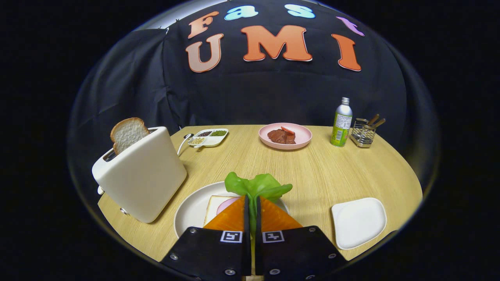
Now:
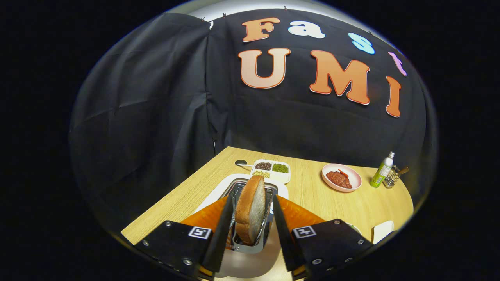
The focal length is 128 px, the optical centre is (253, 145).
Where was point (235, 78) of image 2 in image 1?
[187, 68]
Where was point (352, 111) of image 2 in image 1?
[296, 69]
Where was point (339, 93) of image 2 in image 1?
[274, 56]
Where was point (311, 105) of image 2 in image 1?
[249, 74]
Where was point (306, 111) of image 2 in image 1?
[246, 81]
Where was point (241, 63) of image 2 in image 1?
[188, 55]
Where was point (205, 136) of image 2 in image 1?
[170, 124]
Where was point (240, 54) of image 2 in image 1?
[187, 49]
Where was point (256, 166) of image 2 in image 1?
[198, 135]
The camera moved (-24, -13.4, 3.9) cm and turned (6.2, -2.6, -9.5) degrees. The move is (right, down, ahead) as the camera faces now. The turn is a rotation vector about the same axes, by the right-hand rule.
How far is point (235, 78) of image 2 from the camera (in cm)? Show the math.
Match in image 1: (187, 68)
Lens distortion: too large to triangulate
Estimated depth ≈ 74.1 cm
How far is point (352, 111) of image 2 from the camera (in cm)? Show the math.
Match in image 1: (296, 69)
Lens distortion: too large to triangulate
Estimated depth ≈ 52.9 cm
